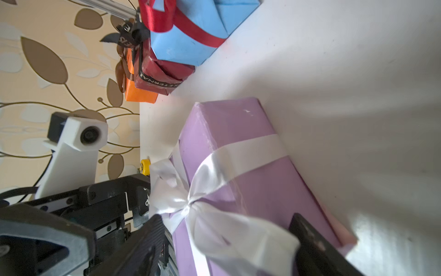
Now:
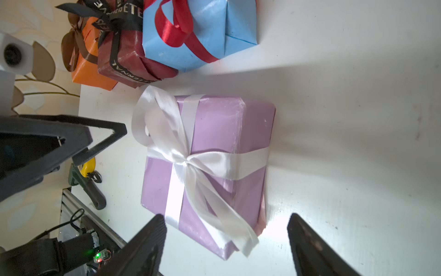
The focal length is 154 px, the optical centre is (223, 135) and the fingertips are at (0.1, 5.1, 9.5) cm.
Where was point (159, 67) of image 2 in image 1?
[174, 66]
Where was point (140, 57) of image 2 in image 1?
[154, 61]
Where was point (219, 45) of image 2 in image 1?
[215, 20]
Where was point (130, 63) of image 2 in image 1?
[151, 70]
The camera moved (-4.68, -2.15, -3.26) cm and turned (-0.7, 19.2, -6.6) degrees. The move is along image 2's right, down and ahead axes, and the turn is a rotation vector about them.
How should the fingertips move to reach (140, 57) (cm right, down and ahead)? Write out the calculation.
Match in image 1: (154, 61)
Lens distortion: small
Without the rotation = (154, 61) rotated by (0.7, -19.2, 6.6) degrees = (90, 28)
Parallax in x = 90 - 140 = -50 px
Pixels from centre = 90 - 223 = -133 px
Depth = (focal length * move right - pixels from centre * move ahead) / parallax = (154 * (-4.68) - (-133) * (-3.26)) / (-50) = (-720.72 - 433.58) / (-50) = -1154.3 / (-50) = 23.1 cm
Right of the camera ≈ -12.6 cm
Down from the camera ≈ -10.9 cm
From the fingertips = (right, down, depth) - fingertips = (-12.6, -10.9, 23.1) - (0.1, 5.1, 9.5) = (-12.7, -16.0, 13.6) cm
Between the fingers? no
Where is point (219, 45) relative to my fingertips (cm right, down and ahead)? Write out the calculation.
Match in image 1: (215, 20)
Lens distortion: small
Without the rotation = (215, 20) rotated by (0.7, -19.2, 6.6) degrees = (175, 6)
Parallax in x = 175 - 219 = -44 px
Pixels from centre = 175 - 223 = -48 px
Depth = (focal length * move right - pixels from centre * move ahead) / parallax = (154 * (-4.68) - (-48) * (-3.26)) / (-44) = (-720.72 - 156.48) / (-44) = -877.2 / (-44) = 19.9 cm
Right of the camera ≈ -0.6 cm
Down from the camera ≈ -10.7 cm
From the fingertips = (right, down, depth) - fingertips = (-0.6, -10.7, 19.9) - (0.1, 5.1, 9.5) = (-0.7, -15.8, 10.4) cm
Between the fingers? no
